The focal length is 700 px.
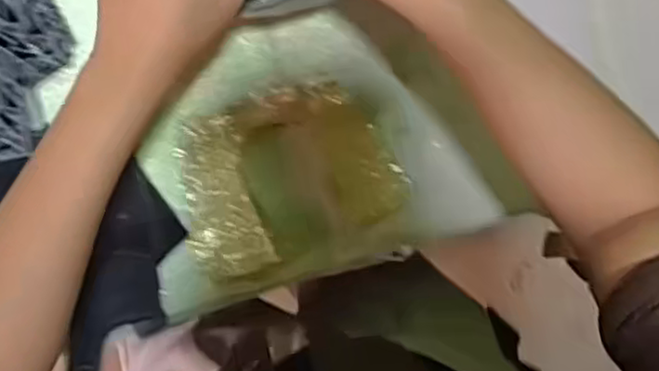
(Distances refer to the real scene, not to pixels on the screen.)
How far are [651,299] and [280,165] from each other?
287mm

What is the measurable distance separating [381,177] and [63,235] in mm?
269

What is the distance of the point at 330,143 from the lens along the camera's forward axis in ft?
1.808

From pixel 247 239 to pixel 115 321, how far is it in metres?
0.119

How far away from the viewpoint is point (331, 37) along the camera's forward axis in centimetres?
54.4

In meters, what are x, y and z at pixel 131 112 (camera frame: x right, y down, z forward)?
(-0.105, -0.038, 0.362)

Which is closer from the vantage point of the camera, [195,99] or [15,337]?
[15,337]

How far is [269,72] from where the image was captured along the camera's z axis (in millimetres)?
540

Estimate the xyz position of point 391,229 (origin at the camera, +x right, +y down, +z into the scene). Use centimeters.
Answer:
(4.8, 3.3, 57.0)

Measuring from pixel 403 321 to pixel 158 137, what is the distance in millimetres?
256

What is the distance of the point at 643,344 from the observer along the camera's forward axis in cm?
33.6

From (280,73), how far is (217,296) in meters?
0.181

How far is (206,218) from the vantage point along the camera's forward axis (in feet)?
1.789

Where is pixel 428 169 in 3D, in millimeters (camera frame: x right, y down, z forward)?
(77, -14, 569)

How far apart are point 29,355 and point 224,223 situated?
21.4 cm

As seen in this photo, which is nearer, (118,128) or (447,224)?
(118,128)

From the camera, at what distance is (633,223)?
0.376 metres

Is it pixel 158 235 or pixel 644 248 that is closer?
pixel 644 248

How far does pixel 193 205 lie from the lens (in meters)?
0.542

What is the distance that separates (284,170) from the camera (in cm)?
55.0

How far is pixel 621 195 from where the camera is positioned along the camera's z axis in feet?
1.221
